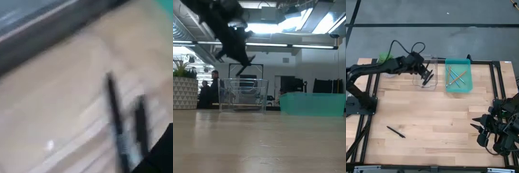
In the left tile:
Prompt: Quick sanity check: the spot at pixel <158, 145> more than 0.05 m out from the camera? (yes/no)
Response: yes

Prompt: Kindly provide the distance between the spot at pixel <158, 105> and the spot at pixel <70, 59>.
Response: around 0.093 m

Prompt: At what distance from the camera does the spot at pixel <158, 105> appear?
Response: around 0.274 m

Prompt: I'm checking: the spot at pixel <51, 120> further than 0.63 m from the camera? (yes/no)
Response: no

